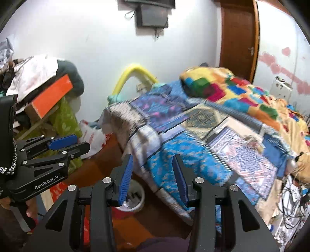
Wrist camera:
[request] Tell me which of the bin located at x=135, y=194 and the spot at x=235, y=177 sits nearer to the lens.
[reply] The spot at x=235, y=177.
[request] Quick one: the spot at x=236, y=143 or the spot at x=85, y=118, which is farther out from the camera?
[reply] The spot at x=85, y=118.
[request] Let me know the depth of the spot at x=67, y=44. Give it in m.
[reply] About 0.611 m.
[request] Depth reading at the spot at x=203, y=37 in m?
[reply] About 1.595 m.
[request] Pick the farther one: the spot at x=136, y=36 or the spot at x=63, y=77.
[reply] The spot at x=136, y=36.
[request] How far is the bin located at x=135, y=194 away from the spot at x=235, y=177 in m?
[reply] About 0.597 m.
